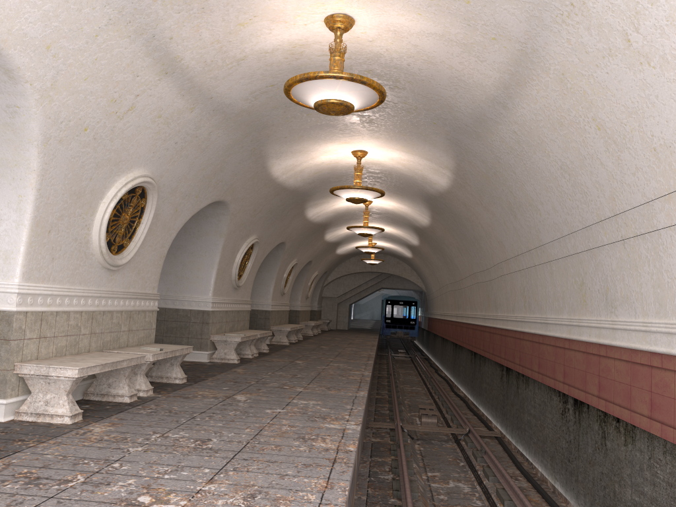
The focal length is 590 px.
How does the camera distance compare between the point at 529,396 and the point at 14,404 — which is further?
the point at 529,396

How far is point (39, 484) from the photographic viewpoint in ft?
11.7

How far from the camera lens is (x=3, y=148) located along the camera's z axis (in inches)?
200

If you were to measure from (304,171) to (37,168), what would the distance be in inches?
257

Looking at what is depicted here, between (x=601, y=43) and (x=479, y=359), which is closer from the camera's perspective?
(x=601, y=43)

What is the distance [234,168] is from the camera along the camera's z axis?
9.16 metres

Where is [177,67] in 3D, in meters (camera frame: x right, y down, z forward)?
(-1.60, -1.85, 5.82)

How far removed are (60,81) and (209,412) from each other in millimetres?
3489

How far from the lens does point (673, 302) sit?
4605 millimetres

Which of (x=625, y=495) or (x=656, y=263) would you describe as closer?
(x=656, y=263)

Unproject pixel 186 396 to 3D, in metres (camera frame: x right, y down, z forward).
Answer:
(-1.83, 1.73, 7.08)

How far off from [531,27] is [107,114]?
12.8 ft

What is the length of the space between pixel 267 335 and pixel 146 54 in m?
9.26

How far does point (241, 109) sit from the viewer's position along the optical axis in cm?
748

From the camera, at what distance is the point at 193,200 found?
8743 millimetres

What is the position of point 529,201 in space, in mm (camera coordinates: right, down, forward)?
(2517, -691, 7711)

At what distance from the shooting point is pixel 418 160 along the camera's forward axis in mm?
10243

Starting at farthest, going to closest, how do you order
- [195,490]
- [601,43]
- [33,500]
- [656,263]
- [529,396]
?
1. [529,396]
2. [656,263]
3. [601,43]
4. [195,490]
5. [33,500]

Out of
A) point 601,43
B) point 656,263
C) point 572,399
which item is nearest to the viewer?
point 601,43

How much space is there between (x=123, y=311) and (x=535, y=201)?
5446mm

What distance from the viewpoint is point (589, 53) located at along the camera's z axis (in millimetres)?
4424

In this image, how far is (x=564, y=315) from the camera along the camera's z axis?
292 inches

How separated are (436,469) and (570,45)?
6.47m
